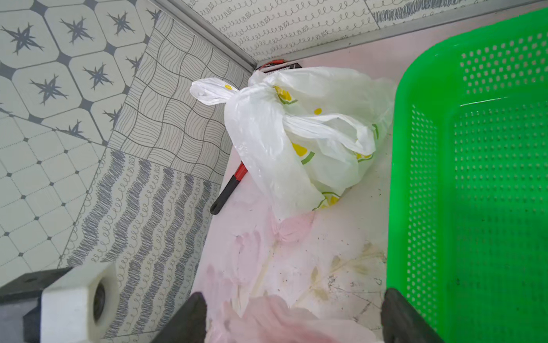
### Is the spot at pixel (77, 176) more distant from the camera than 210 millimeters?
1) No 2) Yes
2)

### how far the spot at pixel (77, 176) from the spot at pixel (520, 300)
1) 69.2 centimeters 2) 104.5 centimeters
1)

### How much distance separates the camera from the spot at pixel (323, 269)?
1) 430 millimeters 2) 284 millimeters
1)

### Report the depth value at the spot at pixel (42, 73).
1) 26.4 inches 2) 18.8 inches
2)

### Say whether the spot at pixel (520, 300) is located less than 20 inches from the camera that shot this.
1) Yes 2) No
1)

